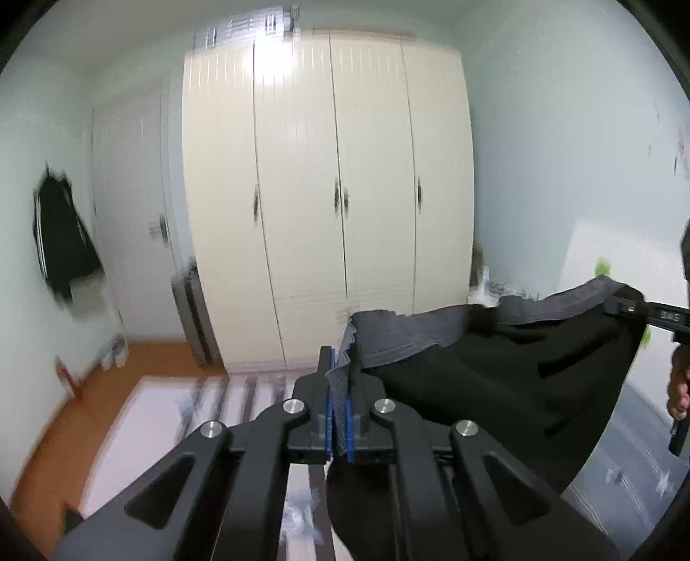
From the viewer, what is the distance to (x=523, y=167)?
1.223 metres

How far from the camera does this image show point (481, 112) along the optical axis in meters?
1.472

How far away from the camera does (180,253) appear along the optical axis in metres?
1.767

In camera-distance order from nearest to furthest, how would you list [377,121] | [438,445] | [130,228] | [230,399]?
[438,445] < [230,399] < [377,121] < [130,228]

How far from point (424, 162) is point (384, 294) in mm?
776

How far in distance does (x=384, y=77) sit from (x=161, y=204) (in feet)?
5.721

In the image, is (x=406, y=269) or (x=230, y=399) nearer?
(x=230, y=399)

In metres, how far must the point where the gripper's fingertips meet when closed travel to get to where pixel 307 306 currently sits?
1.359

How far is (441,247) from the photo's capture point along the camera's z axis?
1453 millimetres

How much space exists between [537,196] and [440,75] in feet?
2.913

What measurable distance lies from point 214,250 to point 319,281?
1.951 feet

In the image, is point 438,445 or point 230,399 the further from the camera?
point 230,399

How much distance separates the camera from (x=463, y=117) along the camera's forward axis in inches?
46.56

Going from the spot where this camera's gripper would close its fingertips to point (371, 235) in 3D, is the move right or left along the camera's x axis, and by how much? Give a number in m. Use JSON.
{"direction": "right", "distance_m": 0.170}

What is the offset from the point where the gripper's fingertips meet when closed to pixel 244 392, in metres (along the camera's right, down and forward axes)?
(-0.353, 0.370, 0.759)

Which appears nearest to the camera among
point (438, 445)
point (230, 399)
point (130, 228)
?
point (438, 445)

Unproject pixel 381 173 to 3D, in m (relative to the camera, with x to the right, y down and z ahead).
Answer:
(0.217, -0.561, 1.266)

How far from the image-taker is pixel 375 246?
1.402m

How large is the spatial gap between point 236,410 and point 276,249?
82.2cm

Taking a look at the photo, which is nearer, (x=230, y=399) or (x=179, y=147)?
(x=230, y=399)

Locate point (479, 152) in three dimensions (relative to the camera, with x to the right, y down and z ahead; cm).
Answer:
(107.6, -100.7, 165.8)

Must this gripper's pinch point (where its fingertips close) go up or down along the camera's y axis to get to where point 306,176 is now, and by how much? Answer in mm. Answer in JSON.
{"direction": "up", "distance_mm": 563}

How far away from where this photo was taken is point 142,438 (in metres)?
0.612

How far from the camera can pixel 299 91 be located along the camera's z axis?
1063 mm

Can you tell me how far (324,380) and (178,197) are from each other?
80.36 inches

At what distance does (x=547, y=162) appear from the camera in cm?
101.0

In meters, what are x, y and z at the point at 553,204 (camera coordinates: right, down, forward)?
(1.159, -0.429, 1.040)
